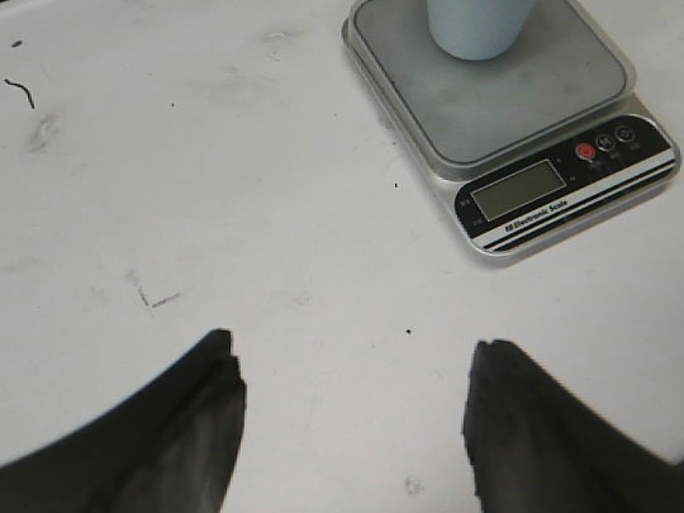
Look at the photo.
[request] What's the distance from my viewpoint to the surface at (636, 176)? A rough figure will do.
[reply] Approx. 368 mm.
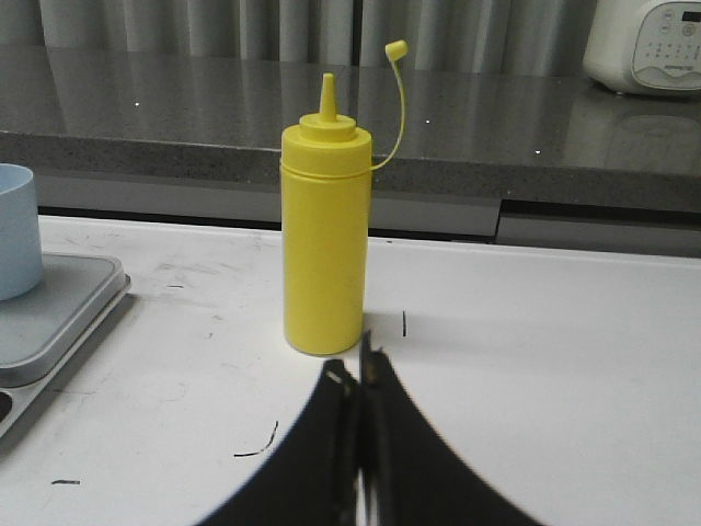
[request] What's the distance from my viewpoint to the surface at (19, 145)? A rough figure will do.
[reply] Approx. 584 mm.
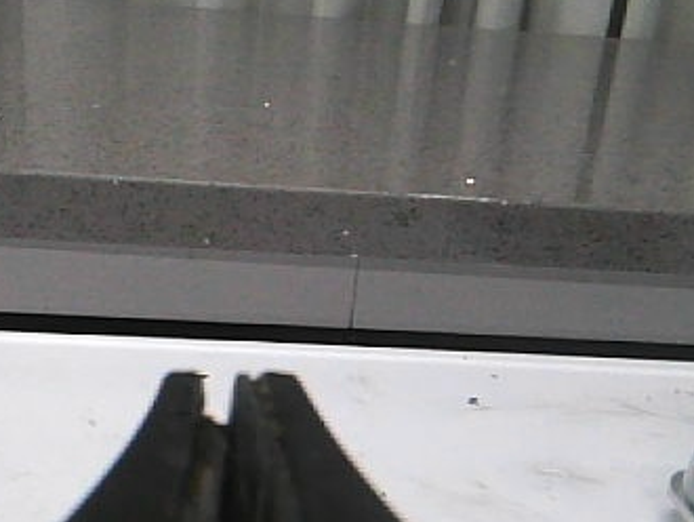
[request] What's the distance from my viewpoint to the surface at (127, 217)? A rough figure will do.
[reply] Approx. 565 mm.
